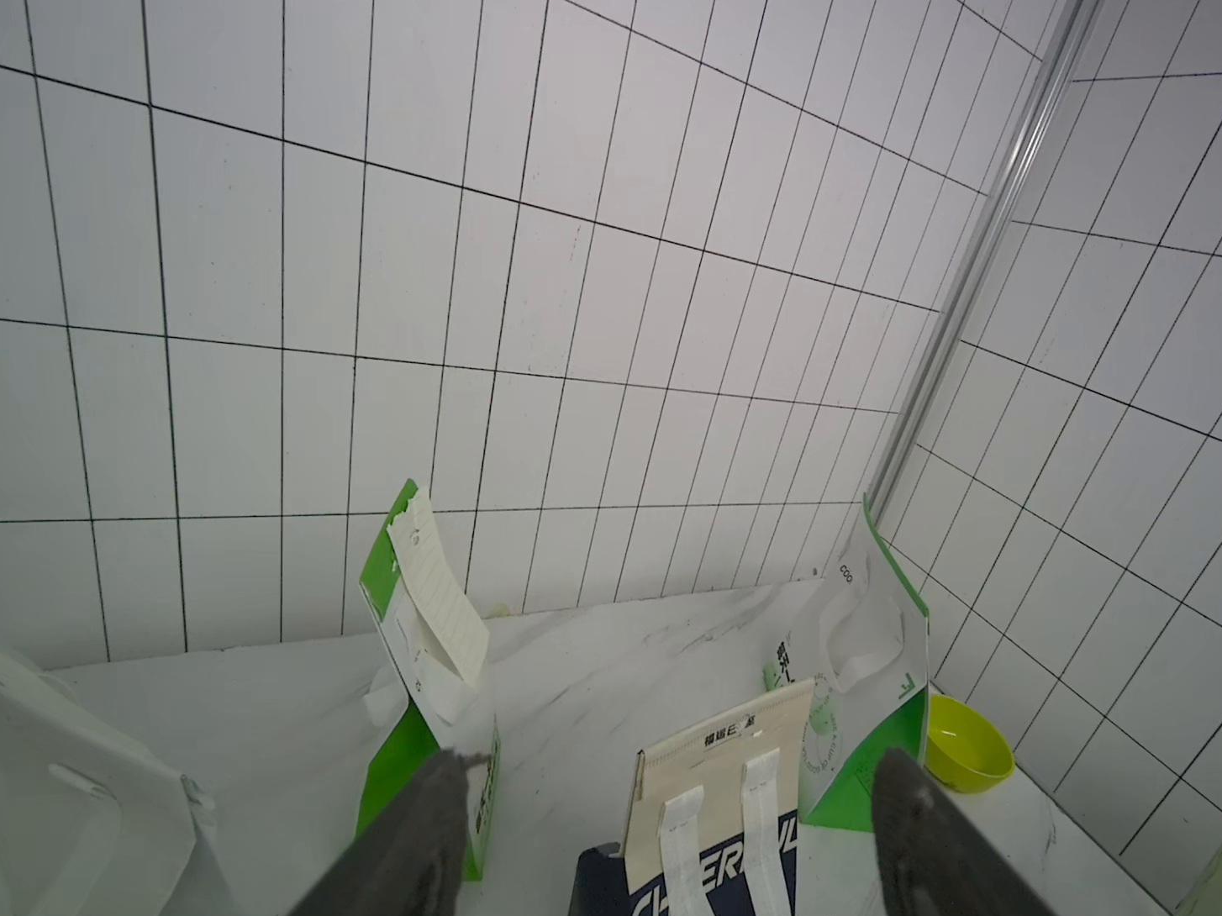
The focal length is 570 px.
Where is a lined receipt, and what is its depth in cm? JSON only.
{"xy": [439, 599], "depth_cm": 41.8}
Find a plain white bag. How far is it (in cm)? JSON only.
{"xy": [8, 834], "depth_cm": 25.0}
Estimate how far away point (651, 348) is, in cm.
67.3
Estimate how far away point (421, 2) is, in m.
0.443
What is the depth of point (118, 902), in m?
0.238
